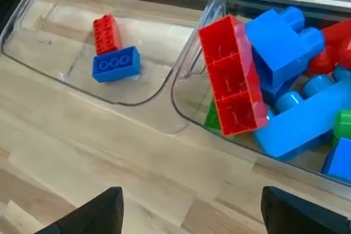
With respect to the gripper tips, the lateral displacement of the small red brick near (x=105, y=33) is 10.4cm left.
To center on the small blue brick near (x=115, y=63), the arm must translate left.
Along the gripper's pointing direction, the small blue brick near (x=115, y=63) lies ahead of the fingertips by 29.6cm.
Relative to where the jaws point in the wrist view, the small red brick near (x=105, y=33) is 7.5cm up.
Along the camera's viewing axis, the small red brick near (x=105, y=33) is 39.8cm out.
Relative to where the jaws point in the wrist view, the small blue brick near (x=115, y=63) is 3.5cm up.
